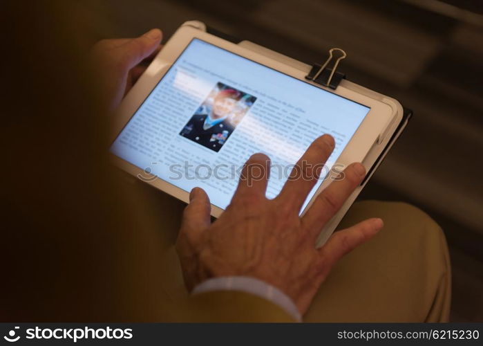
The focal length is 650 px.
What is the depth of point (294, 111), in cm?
66.0
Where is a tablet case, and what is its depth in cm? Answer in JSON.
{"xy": [334, 83], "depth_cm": 66.0}
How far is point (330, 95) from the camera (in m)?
0.66
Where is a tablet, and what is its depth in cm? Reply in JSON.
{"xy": [234, 119], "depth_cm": 67.3}
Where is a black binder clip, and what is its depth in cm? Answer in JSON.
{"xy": [327, 72], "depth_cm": 66.9}
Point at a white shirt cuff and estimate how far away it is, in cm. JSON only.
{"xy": [249, 288], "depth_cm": 53.6}
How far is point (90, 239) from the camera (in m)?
0.39
